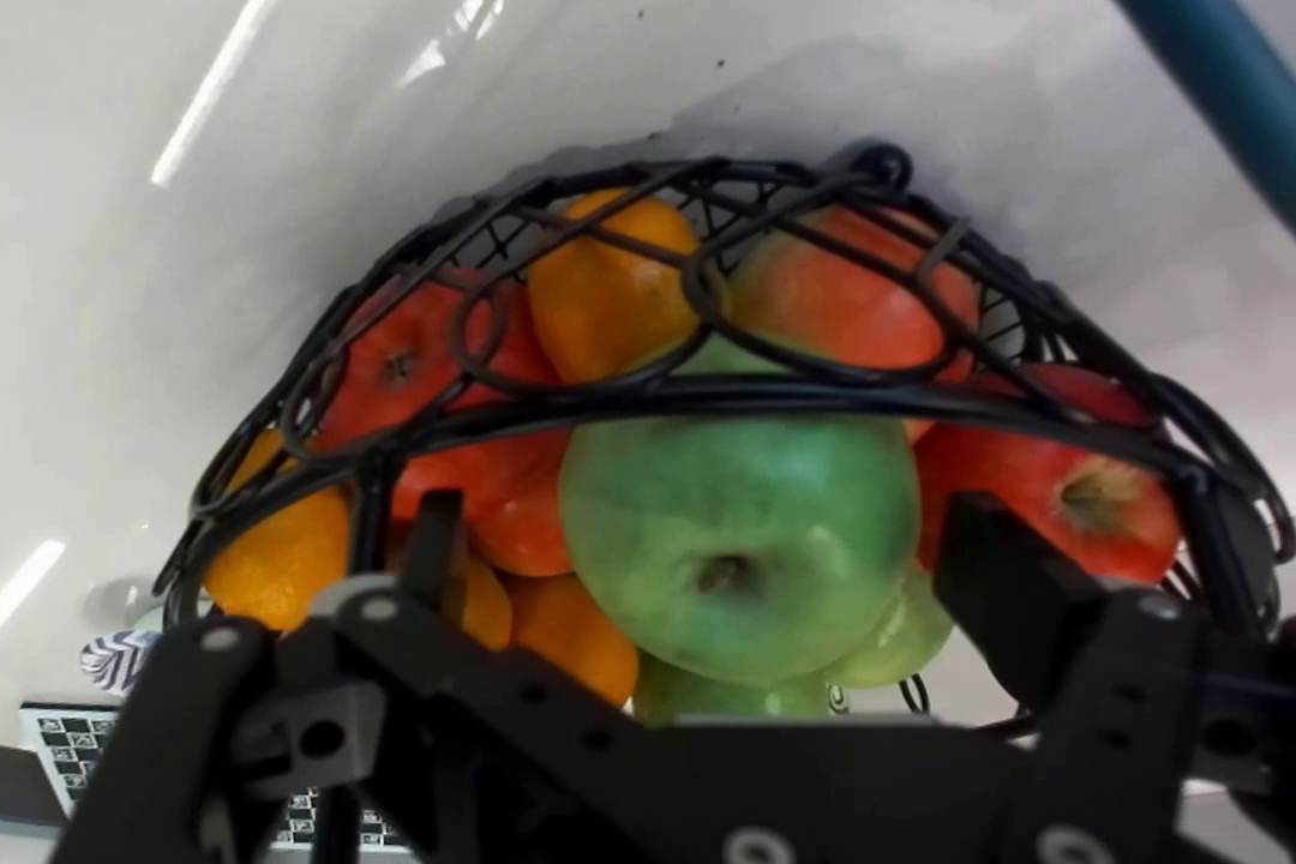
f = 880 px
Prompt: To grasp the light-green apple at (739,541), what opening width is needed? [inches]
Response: 2.6 inches

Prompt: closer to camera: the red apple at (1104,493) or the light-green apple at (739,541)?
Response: the light-green apple

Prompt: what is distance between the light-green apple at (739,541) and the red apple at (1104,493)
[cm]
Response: 12.1 centimeters

